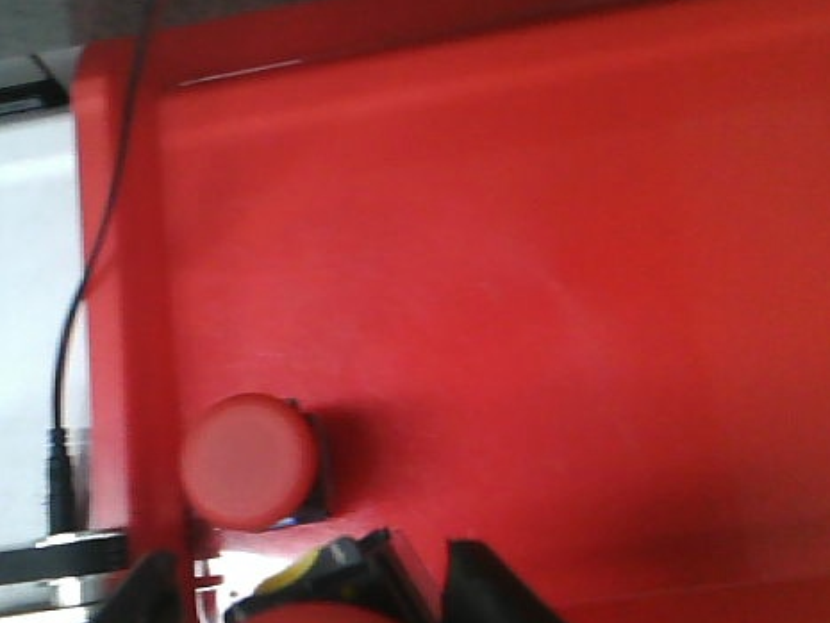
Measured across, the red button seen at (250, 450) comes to 38mm.
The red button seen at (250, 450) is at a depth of 245mm.
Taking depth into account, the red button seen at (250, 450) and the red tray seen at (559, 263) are 145mm apart.
